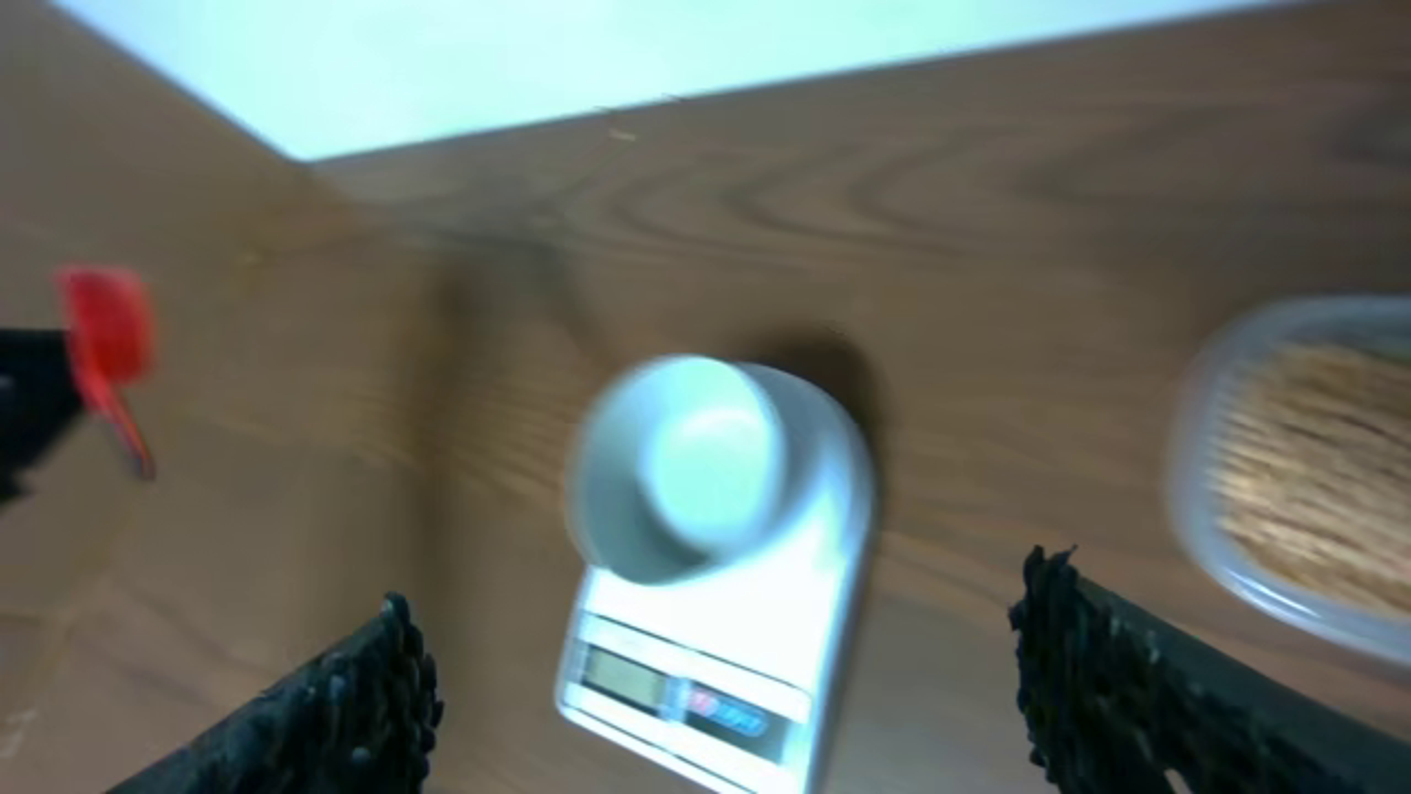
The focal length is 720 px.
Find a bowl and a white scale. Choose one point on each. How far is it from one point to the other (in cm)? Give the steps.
Bowl: pixel (677, 464), depth ≈ 41.0 cm
White scale: pixel (697, 664), depth ≈ 38.1 cm
Difference in the image plane ≈ 10.5 cm
Depth difference = 41.0 - 38.1 = 2.9 cm
Straight-line distance = √(difference in the image plane² + depth difference²) = √(10.5² + 2.9²) = 10.9 cm
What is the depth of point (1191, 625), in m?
0.298
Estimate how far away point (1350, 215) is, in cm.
32.5
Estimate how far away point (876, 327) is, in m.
0.425
